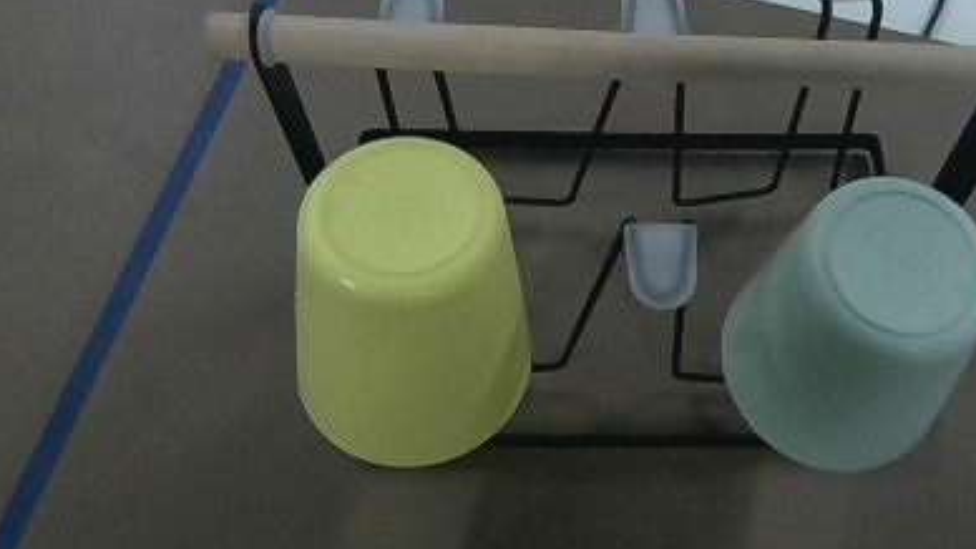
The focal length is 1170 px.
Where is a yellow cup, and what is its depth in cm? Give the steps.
Position in the image: (411, 300)
Opposite edges: (298, 300), (521, 300)
Size in the image = 521 - 298 = 223 px
True size ~ 6.5 cm
Depth = focal length * true size / size in the image = 1170 * 6.5 / 223 = 34.1 cm
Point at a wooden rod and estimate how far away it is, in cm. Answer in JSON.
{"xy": [298, 41], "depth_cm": 33.1}
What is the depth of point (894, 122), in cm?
53.5
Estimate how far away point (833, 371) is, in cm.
33.7
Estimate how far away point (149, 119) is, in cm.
51.7
